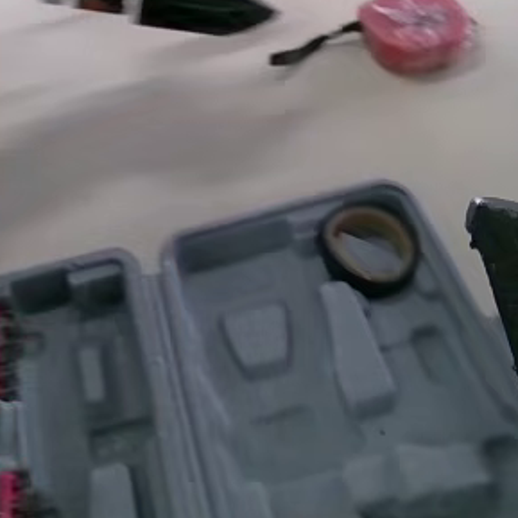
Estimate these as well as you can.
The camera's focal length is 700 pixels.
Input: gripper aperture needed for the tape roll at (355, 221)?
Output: 4.4 centimeters
